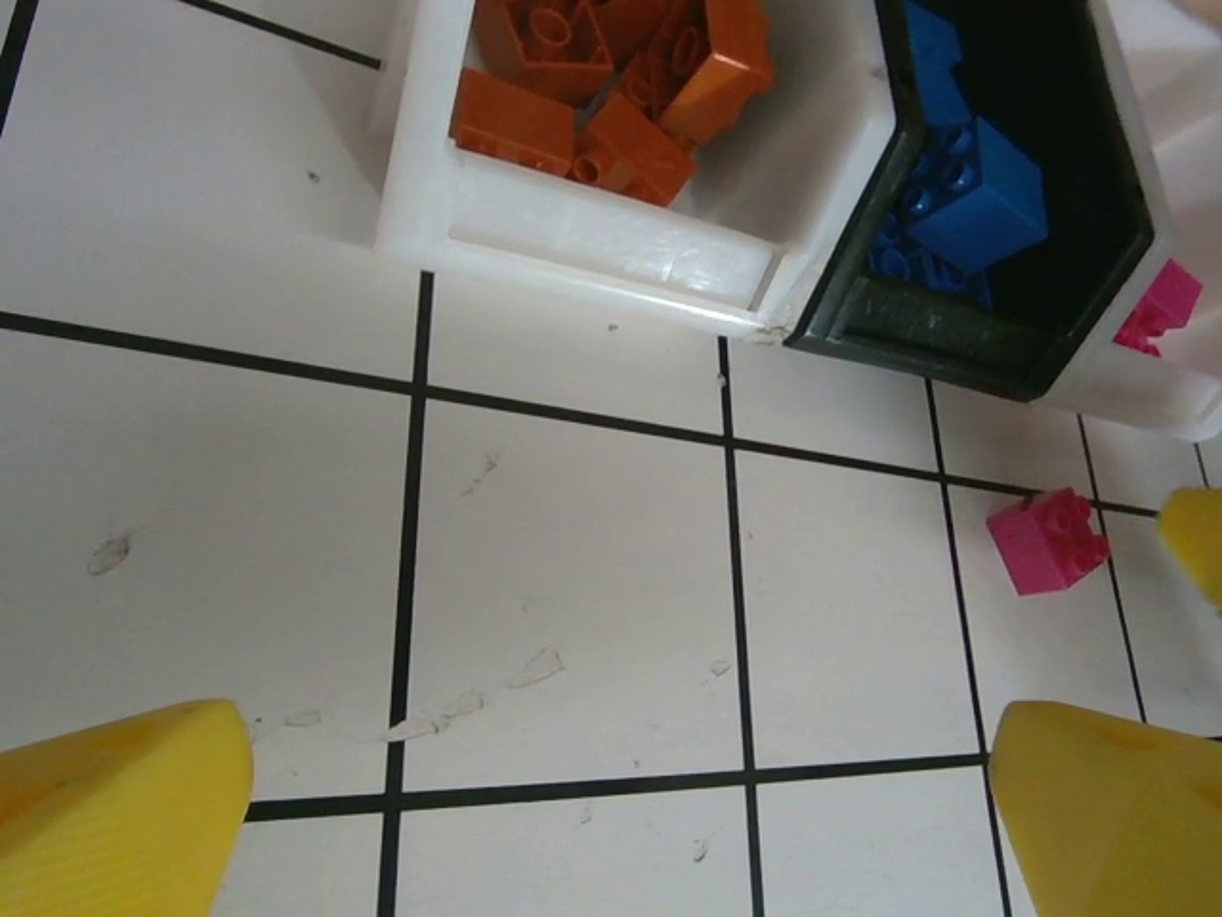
Suppose the orange-brown lego at (545, 46) is pushed on its left side, camera view. Does it slide toward the blue lego at (930, 37)?
yes
If the gripper were lined up over the orange-brown lego at (545, 46) but meant to reach the pink lego at (1051, 549), which way should it shift in the image, left or right?
right
For a loop over y counting up from 0 in top-left-origin pixel coordinates, which is reached first, the blue lego at (930, 37) or the blue brick at (974, 195)?
the blue lego
In a right-to-left scan of the image, is the blue brick at (974, 195) met before or after the midpoint?
before
